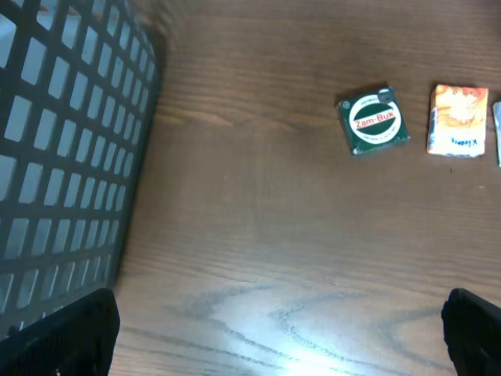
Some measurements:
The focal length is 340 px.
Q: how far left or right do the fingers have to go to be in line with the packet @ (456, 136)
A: 7.6 in to the right
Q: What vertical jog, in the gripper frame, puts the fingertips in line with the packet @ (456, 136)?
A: 1.4 in down
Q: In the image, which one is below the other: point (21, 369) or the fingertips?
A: point (21, 369)
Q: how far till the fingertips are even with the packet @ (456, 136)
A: 11.0 in
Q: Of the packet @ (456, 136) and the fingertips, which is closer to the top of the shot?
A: the packet @ (456, 136)
